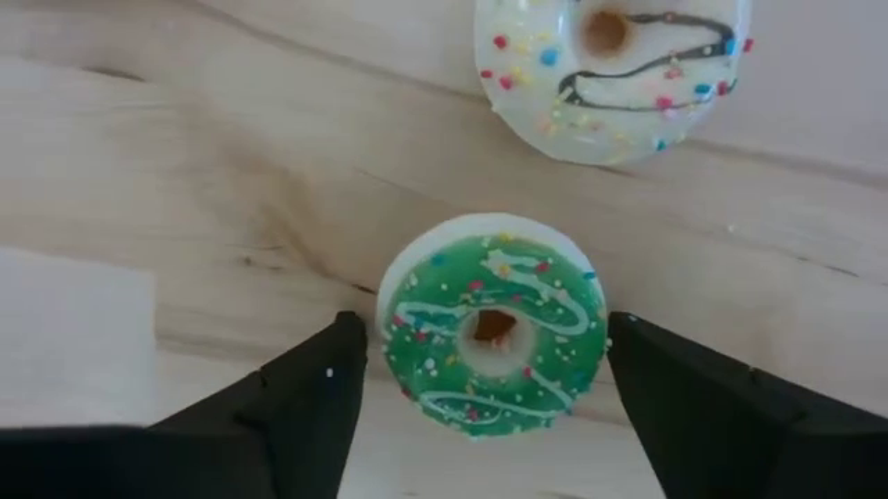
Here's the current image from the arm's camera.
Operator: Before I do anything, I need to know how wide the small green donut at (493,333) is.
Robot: 4.7 centimetres
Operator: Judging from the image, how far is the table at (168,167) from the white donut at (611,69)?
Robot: 9.6 centimetres
